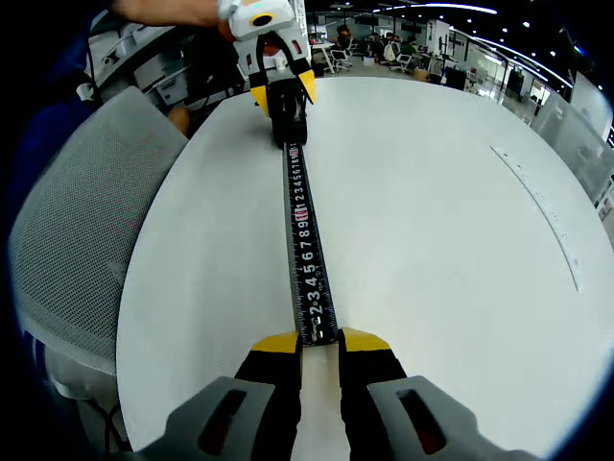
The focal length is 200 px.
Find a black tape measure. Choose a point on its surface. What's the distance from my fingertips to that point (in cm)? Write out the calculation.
Where the fingertips would meet: at (320, 328), depth ≈ 12.5 cm
Black tape measure: at (314, 309), depth ≈ 11.9 cm
Ahead = object depth - fingertip depth = 11.9 - 12.5 = -0.6 cm
Right of the fingertips ≈ -0.4 cm
Down from the fingertips ≈ -1.6 cm
Total distance = √(ahead² + right² + down²) = √((-0.6)² + (-0.4)² + (-1.6)²) = 1.8 cm
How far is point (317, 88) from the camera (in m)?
0.416
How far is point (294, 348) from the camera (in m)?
0.083
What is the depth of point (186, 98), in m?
0.922
